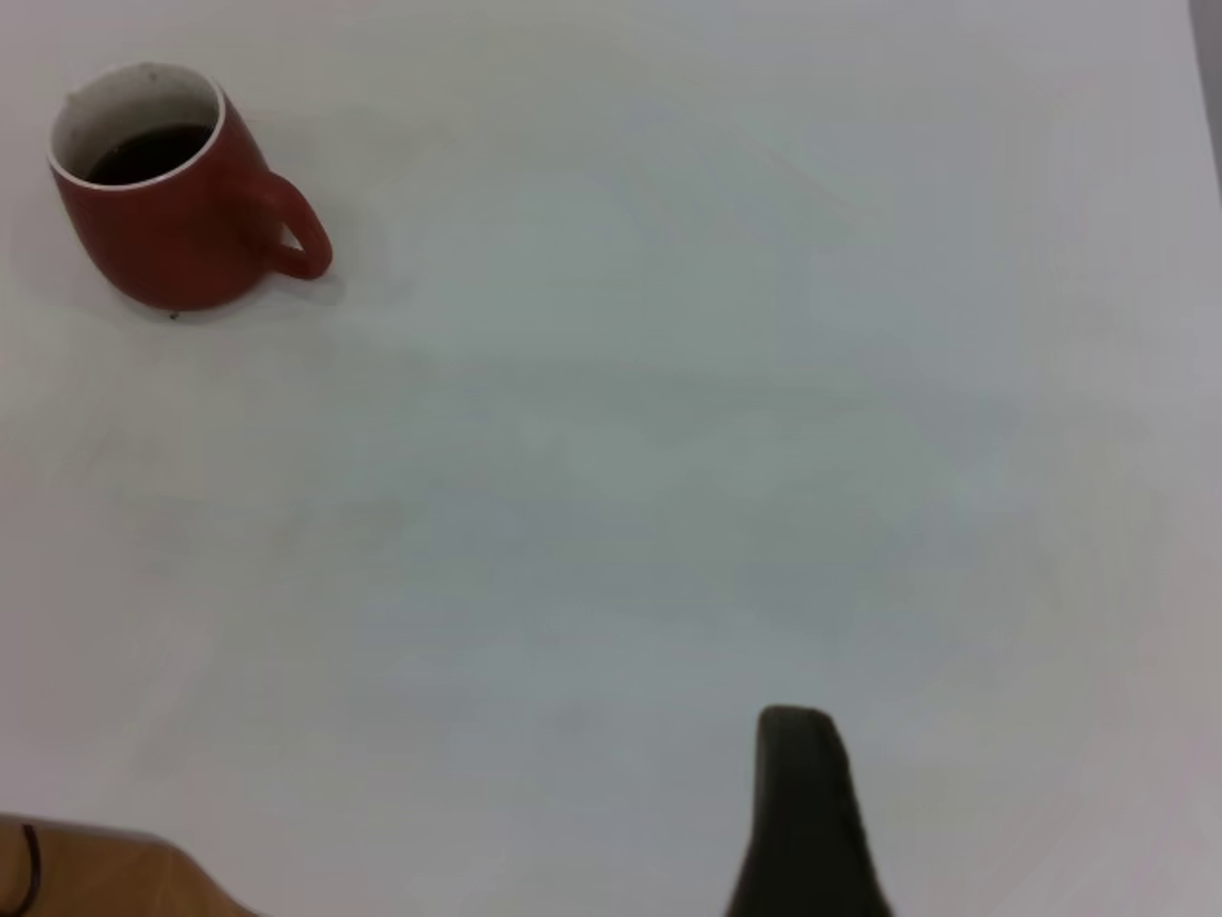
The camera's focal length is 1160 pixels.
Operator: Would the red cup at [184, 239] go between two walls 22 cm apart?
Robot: Yes.
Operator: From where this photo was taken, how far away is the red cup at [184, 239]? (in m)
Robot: Estimated at 0.54 m.
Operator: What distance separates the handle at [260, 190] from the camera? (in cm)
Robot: 53 cm.
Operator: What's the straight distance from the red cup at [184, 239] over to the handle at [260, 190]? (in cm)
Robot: Roughly 4 cm.
